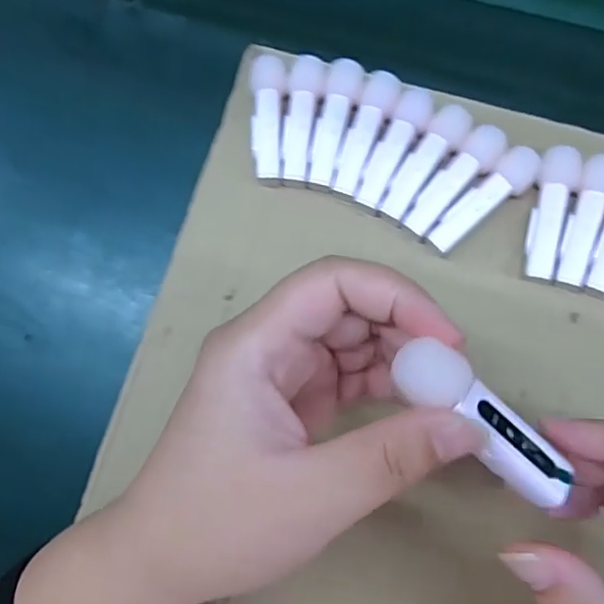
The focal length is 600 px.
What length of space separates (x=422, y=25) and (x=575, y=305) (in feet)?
0.561

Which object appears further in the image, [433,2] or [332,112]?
[433,2]

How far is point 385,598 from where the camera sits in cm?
27.3

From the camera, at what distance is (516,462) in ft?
0.571

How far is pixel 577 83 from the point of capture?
310mm

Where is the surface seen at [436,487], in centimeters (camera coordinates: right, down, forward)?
(6.3, 8.6, 27.8)

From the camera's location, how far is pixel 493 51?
31.9 cm

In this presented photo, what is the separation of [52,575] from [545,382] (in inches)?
8.73

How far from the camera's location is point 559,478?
177 mm

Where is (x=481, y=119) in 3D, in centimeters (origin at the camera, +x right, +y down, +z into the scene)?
(8.6, -8.8, 28.7)

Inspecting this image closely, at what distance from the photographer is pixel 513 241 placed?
0.958ft

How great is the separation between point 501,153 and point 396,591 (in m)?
0.210

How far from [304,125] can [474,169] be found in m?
0.085

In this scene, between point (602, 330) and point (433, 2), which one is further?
point (433, 2)

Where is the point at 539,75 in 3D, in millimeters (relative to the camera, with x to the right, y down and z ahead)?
(125, -119, 314)

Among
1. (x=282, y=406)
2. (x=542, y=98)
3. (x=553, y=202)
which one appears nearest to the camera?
(x=282, y=406)

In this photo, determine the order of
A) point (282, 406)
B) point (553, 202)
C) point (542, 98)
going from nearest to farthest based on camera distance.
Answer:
point (282, 406) < point (553, 202) < point (542, 98)

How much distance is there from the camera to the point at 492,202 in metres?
0.281

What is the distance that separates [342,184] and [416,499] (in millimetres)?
153

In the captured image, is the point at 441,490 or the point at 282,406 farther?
the point at 441,490

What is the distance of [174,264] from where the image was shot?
30.4 centimetres

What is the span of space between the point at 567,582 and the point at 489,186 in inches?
6.97

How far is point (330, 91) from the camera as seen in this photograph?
295 millimetres
